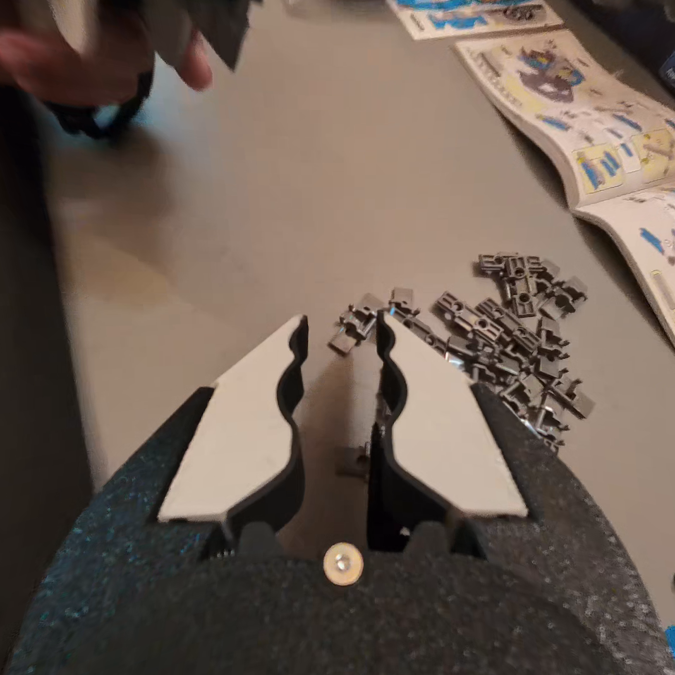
Q1. What depth would a depth sensor at the camera report for point x=659, y=160?
A1. The depth is 243mm.

Q2. Of the two, the open instruction booklet at x=620, y=168 and point x=247, y=421, which one is farther back?
A2. The open instruction booklet at x=620, y=168 is the more distant one.

Q3. For this image, is the camera closer to point x=606, y=162 or not, when compared with point x=242, y=246?
A3. no

Q4. Can you tell how far point x=644, y=508 is from the camera?
A4. Maybe 159mm.

Q5. Report the depth value at point x=138, y=197.
A5. I'd say 195mm.

Q6. At what distance from the camera does point x=197, y=523 appear?
A6. Point x=197, y=523 sits about 61mm away.

Q7. Length of the straight line joining the open instruction booklet at x=620, y=168 and point x=644, y=508?
A7. I get 222mm.

